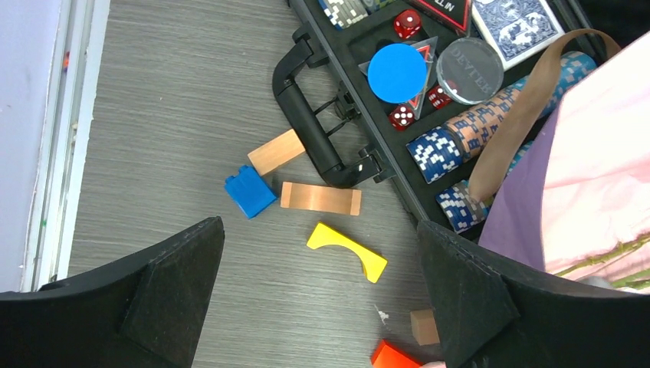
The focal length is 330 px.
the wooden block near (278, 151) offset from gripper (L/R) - 40 mm to the left
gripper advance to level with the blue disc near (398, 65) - 178 mm
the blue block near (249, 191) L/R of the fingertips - left
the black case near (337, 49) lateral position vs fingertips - 15 mm to the right
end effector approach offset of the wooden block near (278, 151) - 144 mm
